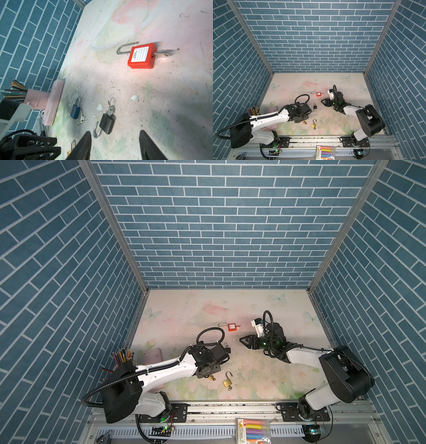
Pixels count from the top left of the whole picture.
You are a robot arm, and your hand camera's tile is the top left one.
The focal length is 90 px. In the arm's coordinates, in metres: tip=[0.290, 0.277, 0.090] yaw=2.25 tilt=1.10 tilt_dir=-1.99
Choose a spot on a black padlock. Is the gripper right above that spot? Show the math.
Black padlock: pixel (107, 123)
Going straight down, the gripper lands at: (144, 133)
Offset right in the image ≈ -0.070 m
Offset up in the image ≈ 0.017 m
Image right, in the arm's axes = (cos(yaw), sin(yaw)) = (cos(2.25), sin(2.25)) = (-0.628, 0.778)
Image up, in the arm's axes = (-sin(yaw), cos(yaw)) = (-0.778, -0.628)
Move = offset right × image right + offset up × image up = -0.070 × (-0.628, 0.778) + 0.017 × (-0.778, -0.628) = (0.031, -0.065) m
New position = tip + move = (0.290, 0.277) + (0.031, -0.065) = (0.321, 0.212) m
Distance to move = √(0.031² + (-0.065)²) = 0.072 m
Lined up (within 0.02 m)? 0.072 ≥ 0.02, so no
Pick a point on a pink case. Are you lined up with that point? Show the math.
Pink case: pixel (53, 102)
Going straight down, the gripper lands at: (144, 133)
Offset right in the image ≈ -0.408 m
Offset up in the image ≈ 0.114 m
Image right, in the arm's axes = (cos(yaw), sin(yaw)) = (cos(2.25), sin(2.25)) = (-0.628, 0.778)
Image up, in the arm's axes = (-sin(yaw), cos(yaw)) = (-0.778, -0.628)
Move = offset right × image right + offset up × image up = -0.408 × (-0.628, 0.778) + 0.114 × (-0.778, -0.628) = (0.168, -0.389) m
New position = tip + move = (0.290, 0.277) + (0.168, -0.389) = (0.458, -0.112) m
Distance to move = √(0.168² + (-0.389)²) = 0.424 m
Lined up (within 0.02 m)? 0.424 ≥ 0.02, so no
